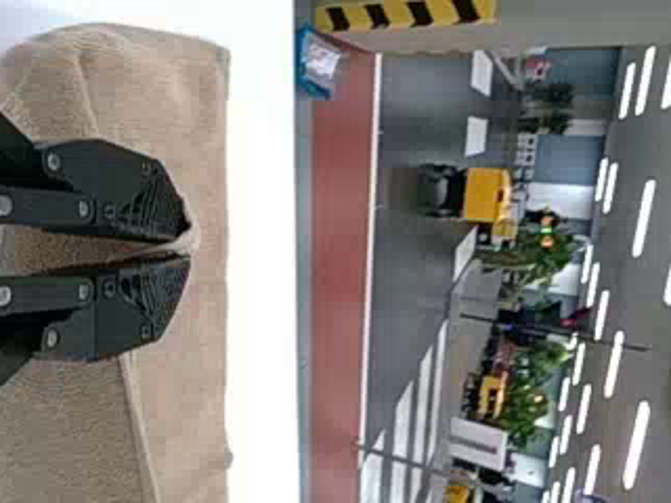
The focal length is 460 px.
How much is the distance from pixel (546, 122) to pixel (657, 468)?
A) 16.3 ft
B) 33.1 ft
B)

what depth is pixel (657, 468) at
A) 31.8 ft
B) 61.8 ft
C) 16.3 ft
C)

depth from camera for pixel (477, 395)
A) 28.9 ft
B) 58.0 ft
A)

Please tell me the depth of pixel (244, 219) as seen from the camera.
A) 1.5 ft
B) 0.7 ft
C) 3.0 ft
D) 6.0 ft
A)

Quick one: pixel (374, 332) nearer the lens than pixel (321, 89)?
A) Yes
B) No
B)

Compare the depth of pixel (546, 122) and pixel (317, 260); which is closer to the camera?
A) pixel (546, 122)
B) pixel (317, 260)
B)

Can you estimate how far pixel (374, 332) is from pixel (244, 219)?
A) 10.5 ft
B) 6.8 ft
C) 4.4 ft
A)

